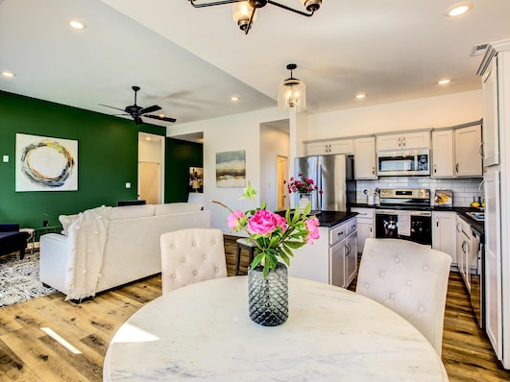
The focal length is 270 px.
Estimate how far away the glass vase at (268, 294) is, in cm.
103.6
